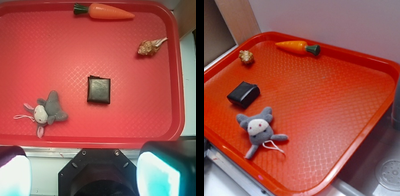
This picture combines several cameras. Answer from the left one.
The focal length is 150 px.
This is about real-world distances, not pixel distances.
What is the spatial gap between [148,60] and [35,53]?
23.5cm

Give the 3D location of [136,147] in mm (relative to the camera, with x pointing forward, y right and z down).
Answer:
(279, 71, 91)

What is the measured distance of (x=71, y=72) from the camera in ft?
0.97

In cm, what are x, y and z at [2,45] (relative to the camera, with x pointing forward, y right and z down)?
(28.7, -20.3, -11.4)

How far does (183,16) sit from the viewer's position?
0.31 meters

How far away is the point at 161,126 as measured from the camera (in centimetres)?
30.2

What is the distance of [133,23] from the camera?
1.062 ft

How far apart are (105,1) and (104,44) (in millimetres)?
96

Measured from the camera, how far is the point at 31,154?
0.27 metres

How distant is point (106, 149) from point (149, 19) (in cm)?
28.7

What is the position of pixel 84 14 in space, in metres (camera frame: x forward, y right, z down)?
(0.315, -0.028, -0.181)

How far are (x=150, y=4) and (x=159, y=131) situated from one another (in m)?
0.26

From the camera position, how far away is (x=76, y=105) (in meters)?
0.29

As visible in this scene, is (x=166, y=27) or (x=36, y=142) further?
(x=166, y=27)

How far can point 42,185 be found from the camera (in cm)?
26.3

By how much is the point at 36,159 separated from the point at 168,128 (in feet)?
0.88

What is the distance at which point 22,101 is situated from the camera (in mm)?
277

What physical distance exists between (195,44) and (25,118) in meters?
0.40

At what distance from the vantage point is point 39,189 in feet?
0.86

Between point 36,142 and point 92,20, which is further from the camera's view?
point 92,20
